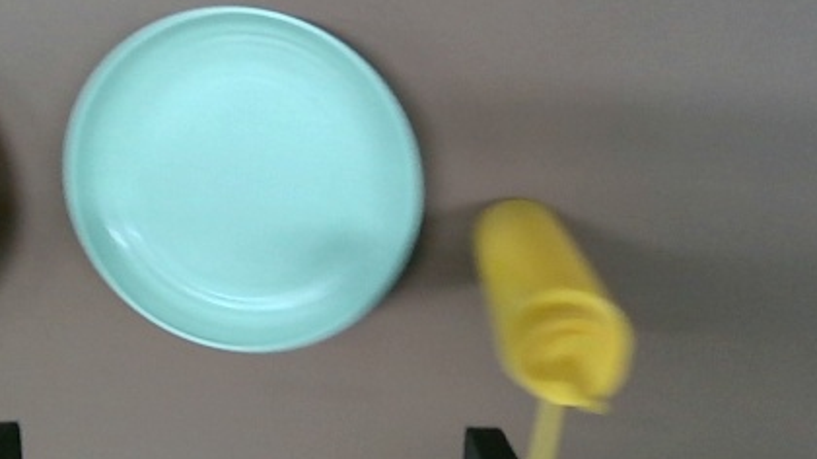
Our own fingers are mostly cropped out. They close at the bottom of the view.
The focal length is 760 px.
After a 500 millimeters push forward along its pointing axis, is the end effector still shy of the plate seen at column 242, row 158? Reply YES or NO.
NO.
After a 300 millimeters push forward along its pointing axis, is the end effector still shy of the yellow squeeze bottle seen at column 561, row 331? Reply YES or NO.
NO.
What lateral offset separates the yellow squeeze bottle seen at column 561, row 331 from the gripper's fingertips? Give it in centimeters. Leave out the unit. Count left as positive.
-11.2
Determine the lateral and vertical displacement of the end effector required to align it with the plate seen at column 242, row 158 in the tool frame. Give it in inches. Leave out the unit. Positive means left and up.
(0.8, 1.4)
